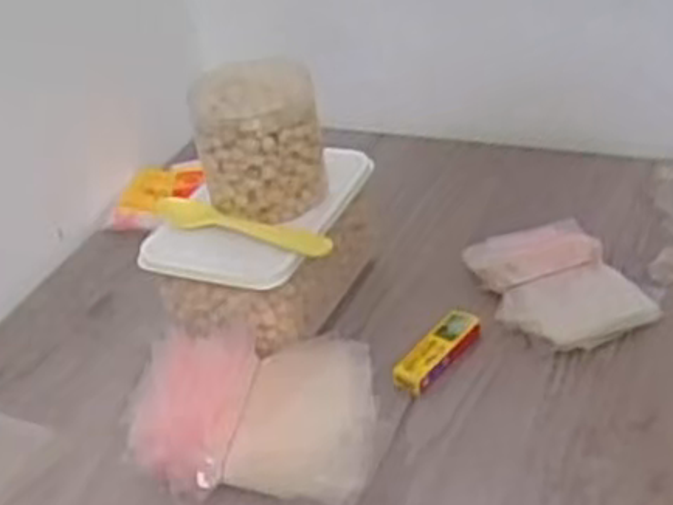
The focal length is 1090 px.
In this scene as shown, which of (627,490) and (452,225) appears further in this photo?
(452,225)

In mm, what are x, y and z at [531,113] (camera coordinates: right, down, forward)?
(190, -135, 1068)

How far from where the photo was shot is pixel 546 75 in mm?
1003

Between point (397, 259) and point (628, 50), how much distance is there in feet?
0.96

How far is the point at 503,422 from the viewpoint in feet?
2.60

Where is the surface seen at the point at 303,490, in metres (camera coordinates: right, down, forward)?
(-0.022, 0.161, 0.731)

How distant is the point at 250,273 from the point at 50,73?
0.21m

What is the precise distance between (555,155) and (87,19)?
0.60 metres

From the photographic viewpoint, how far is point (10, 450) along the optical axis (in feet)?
2.72

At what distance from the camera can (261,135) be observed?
32.76 inches

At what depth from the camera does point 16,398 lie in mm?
882

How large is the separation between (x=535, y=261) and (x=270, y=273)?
0.800ft

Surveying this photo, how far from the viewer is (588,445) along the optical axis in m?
0.76

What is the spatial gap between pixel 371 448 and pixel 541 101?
17.39 inches

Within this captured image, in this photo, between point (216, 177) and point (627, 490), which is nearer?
point (627, 490)

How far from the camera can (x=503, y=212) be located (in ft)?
3.51

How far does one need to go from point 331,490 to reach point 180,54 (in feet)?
1.05

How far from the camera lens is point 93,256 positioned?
1.06m

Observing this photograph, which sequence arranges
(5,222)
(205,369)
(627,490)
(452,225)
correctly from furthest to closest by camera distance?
(452,225), (5,222), (205,369), (627,490)

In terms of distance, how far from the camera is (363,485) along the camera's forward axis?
73.8cm

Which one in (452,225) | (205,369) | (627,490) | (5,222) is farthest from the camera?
(452,225)

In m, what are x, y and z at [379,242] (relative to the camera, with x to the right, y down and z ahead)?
(0.039, -0.009, 0.999)

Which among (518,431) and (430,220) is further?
(430,220)
